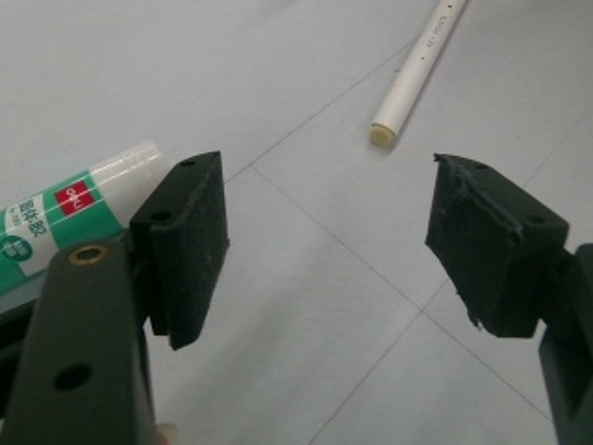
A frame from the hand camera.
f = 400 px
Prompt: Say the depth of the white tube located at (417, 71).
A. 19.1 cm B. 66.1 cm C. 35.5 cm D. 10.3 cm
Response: A. 19.1 cm

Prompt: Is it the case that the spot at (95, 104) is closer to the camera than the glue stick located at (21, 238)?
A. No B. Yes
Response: A. No

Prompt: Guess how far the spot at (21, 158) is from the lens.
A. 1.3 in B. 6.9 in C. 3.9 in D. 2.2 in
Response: B. 6.9 in

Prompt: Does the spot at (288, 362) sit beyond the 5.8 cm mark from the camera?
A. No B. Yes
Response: B. Yes

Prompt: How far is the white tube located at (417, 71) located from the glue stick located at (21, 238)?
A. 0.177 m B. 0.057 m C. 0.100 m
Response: A. 0.177 m

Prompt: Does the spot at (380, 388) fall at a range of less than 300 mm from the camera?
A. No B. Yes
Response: B. Yes

